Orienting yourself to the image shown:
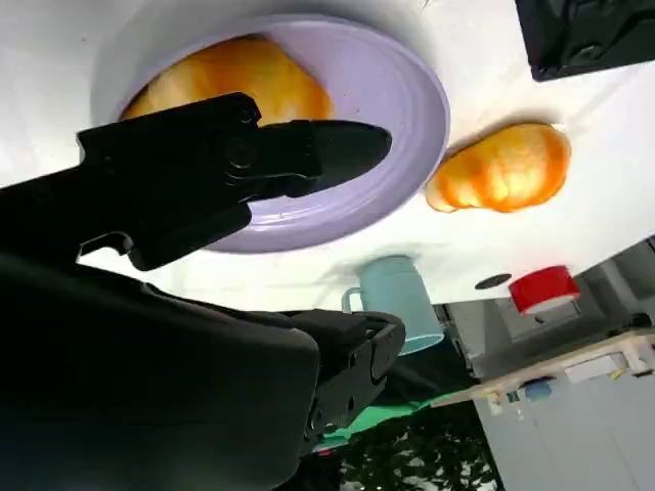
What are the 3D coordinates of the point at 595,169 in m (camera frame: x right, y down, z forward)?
(0.251, -0.075, 0.373)

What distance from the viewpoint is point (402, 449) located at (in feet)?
13.668

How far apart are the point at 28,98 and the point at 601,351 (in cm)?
208.3

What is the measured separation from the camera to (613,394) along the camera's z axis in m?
1.862

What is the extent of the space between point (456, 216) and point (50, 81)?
33.5 centimetres

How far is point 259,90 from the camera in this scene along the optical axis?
0.174 meters

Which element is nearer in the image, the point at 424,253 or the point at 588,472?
the point at 424,253

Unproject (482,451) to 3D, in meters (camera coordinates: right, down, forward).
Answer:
(1.590, 2.095, 4.097)

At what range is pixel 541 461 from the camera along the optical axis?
2.175 m

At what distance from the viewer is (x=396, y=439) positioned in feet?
13.731

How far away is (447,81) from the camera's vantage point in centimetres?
23.7

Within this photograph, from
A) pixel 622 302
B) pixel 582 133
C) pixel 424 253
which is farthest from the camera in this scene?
pixel 622 302

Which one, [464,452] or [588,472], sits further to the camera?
[464,452]

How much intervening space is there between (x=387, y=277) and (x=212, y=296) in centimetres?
18.8

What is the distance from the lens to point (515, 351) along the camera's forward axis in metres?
2.069

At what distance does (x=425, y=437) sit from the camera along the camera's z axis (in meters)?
4.194

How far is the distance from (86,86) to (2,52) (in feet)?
0.100

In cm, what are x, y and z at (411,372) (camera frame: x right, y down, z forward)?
(21.0, 31.2, 100.6)

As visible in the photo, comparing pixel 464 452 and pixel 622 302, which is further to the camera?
pixel 464 452

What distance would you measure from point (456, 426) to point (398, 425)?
24.02 inches

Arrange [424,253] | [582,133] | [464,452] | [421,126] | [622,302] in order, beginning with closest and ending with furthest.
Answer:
[421,126] → [582,133] → [424,253] → [622,302] → [464,452]

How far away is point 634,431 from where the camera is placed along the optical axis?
1.798 m

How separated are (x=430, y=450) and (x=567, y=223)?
4.337 metres
